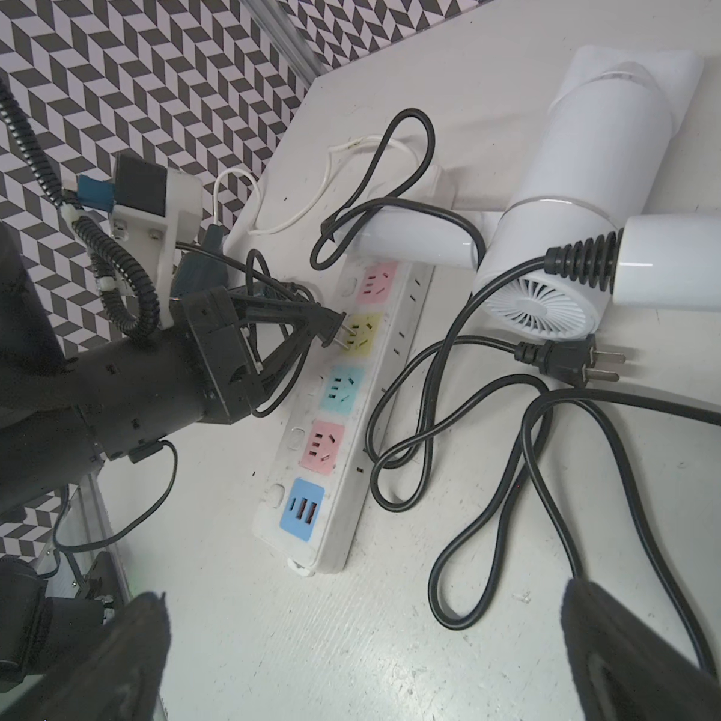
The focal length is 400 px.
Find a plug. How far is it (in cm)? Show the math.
Pixel: (563, 358)
Edges: (567, 341), (572, 385)
Span in the image = sqrt((572 - 567)^2 + (385 - 341)^2) = 44 px
True span: about 2.2 cm
Distance = focal length * true span / span in the image = 400 * 2.2 / 44 = 20.0 cm
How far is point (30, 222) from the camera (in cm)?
53.9
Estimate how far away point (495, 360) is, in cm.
24.9
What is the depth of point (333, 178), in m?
0.468
